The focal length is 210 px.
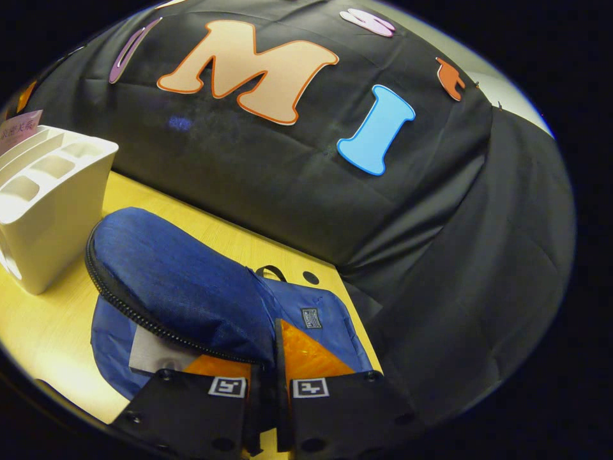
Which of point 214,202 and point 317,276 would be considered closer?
point 214,202

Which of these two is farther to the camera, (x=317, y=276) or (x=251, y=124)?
(x=317, y=276)

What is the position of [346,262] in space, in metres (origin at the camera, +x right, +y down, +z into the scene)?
(0.140, 0.124, 0.686)

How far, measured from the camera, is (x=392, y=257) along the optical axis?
701 millimetres

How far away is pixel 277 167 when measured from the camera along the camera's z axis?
0.49 m

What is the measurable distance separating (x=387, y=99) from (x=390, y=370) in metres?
1.15

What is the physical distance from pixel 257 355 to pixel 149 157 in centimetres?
58.3

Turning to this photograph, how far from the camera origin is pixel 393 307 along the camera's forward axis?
78.6cm

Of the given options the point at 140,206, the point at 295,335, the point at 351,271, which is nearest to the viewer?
the point at 295,335

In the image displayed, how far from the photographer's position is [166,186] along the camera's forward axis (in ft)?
1.48

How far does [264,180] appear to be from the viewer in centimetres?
49.9

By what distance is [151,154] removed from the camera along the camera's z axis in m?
0.39

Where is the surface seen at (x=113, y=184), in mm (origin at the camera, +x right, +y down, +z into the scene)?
(-507, -148, 351)

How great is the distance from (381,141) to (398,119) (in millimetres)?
108

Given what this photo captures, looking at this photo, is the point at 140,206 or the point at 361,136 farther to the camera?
the point at 361,136

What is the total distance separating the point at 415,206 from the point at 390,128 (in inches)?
11.42

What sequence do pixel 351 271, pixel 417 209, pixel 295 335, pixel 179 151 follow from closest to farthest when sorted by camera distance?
pixel 295 335, pixel 179 151, pixel 417 209, pixel 351 271

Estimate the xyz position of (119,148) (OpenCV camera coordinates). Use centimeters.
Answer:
(-51.4, -27.8, 34.6)

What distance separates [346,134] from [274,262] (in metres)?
0.42

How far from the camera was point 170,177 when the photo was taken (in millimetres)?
441

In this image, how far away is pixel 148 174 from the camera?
42.0cm

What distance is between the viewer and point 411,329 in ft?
2.25
